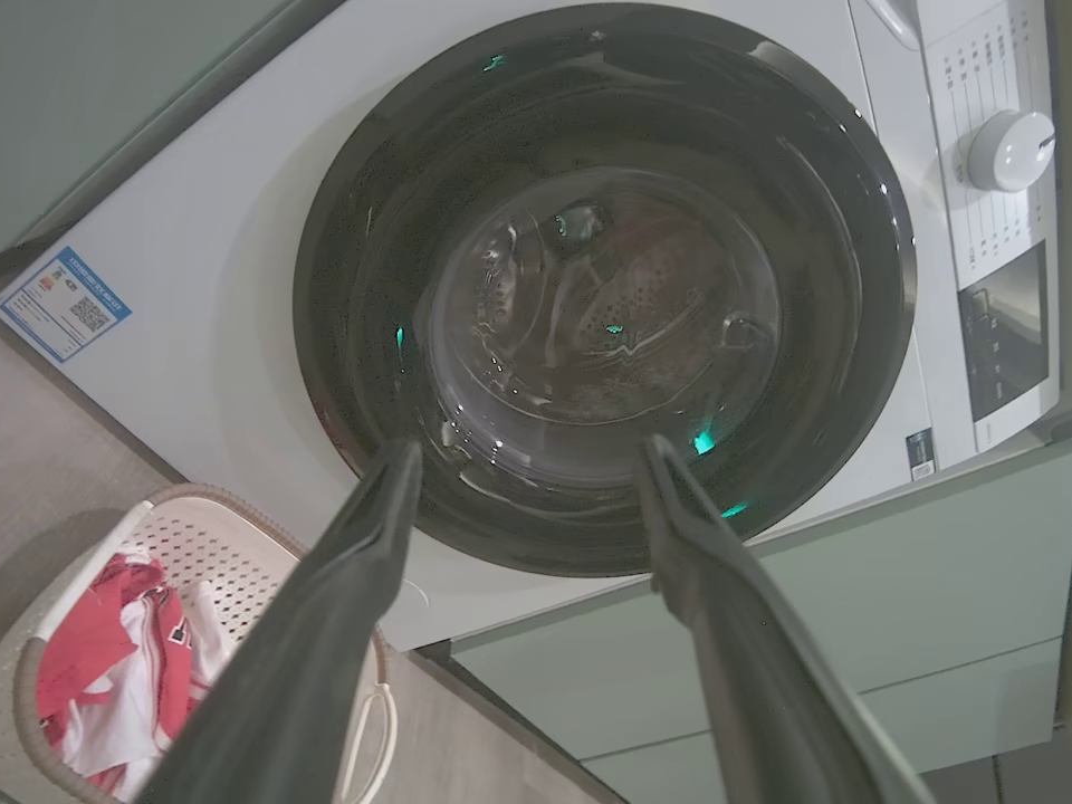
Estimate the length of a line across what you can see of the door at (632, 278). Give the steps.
Real size: about 46.1 cm
Endpoints: (306, 383), (899, 194)
Size in the image = sqrt((899 - 306)^2 + (383 - 194)^2) = 622 px
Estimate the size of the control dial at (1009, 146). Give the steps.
Real size: about 5.6 cm
Endpoints: (1005, 192), (1013, 109)
Size in the image = sqrt((1013 - 1005)^2 + (192 - 109)^2) = 83 px
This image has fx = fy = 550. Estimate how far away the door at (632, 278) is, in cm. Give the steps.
Distance = focal length * real size / size in the image = 550 * 46.1 / 622 = 40.8 cm
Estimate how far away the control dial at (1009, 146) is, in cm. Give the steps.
Distance = focal length * real size / size in the image = 550 * 5.6 / 83 = 37.1 cm
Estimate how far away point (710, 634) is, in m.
0.07
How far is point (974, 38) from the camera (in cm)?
33.6
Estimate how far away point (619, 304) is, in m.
0.48
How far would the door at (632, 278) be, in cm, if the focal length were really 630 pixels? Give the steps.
Distance = focal length * real size / size in the image = 630 * 46.1 / 622 = 46.7 cm
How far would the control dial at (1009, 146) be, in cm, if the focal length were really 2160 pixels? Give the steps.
Distance = focal length * real size / size in the image = 2160 * 5.6 / 83 = 145.7 cm
